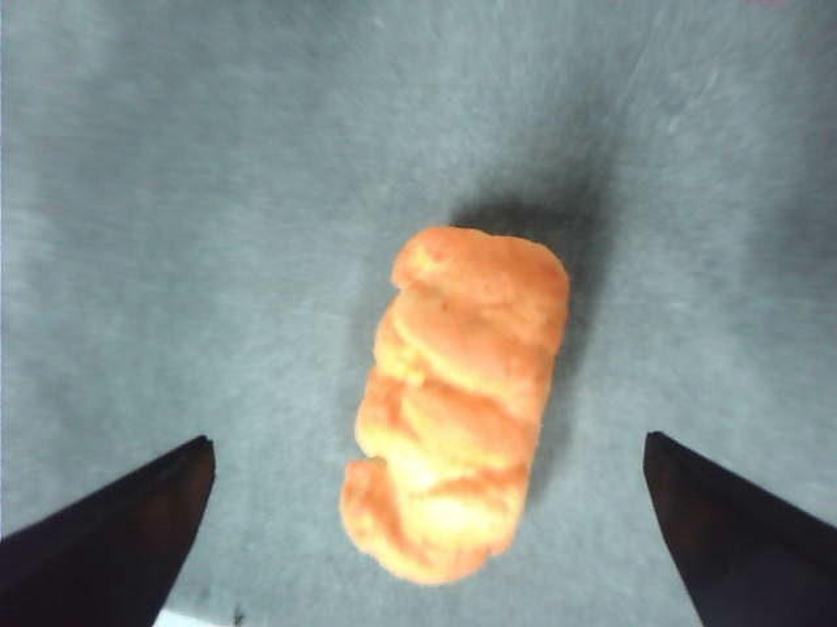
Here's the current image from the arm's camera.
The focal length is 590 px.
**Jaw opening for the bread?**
The real-world width of the bread is close to 5.3 cm.

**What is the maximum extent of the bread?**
Based on the photo, the length of the bread is estimated at 9.9 cm.

